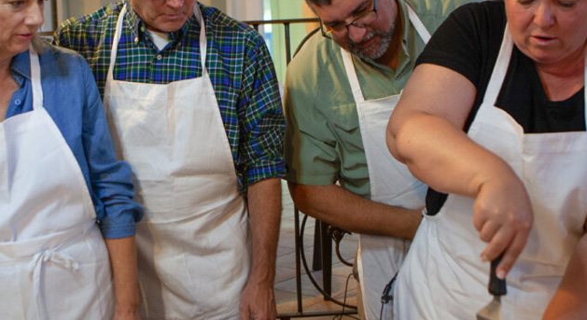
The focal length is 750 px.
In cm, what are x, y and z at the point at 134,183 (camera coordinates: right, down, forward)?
(-37, 5, 171)

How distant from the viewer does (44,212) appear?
1.42 metres

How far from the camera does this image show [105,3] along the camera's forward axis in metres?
6.28

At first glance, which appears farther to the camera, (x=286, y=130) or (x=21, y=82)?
(x=286, y=130)

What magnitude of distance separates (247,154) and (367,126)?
0.99ft

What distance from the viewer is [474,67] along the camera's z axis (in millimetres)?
1332

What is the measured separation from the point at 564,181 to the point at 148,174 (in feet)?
2.95

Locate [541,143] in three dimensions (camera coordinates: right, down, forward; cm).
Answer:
(42, -3, 129)

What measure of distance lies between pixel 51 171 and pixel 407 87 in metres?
0.68

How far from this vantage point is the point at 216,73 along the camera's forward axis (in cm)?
171

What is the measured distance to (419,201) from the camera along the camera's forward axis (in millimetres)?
1862

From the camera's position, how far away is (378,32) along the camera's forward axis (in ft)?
5.81

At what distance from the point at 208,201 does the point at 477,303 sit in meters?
0.67

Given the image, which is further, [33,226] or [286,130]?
[286,130]

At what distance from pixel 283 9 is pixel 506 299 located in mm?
6101

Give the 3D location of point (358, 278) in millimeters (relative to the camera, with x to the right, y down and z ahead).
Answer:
(177, 322, 2028)

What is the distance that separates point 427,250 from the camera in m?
1.49

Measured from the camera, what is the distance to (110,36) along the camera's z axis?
1716 mm

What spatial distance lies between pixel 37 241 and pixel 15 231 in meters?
0.05

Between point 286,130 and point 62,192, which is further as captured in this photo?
point 286,130

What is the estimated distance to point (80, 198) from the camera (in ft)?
4.75
